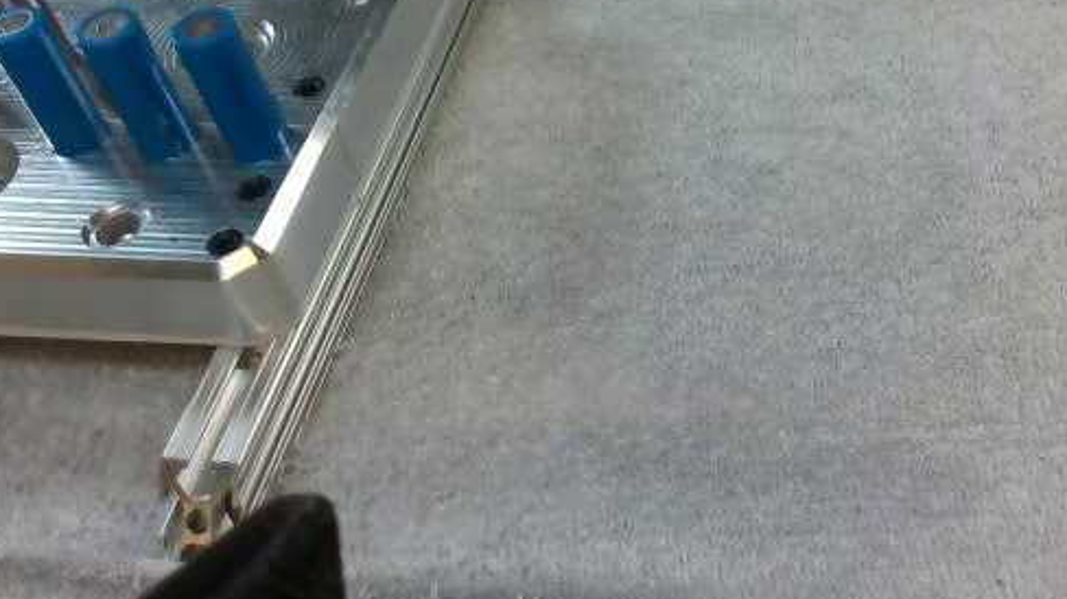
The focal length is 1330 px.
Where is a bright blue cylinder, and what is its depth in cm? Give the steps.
Location: (25, 44)
Edges: (7, 11), (88, 151)
Apparent size = sqrt((88 - 7)**2 + (151 - 11)**2) = 162 px
Real size ~ 4.8 cm
Distance = focal length * real size / apparent size = 1330 * 4.8 / 162 = 39.4 cm
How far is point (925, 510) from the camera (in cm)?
35.9
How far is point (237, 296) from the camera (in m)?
0.382
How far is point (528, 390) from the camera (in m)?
0.402
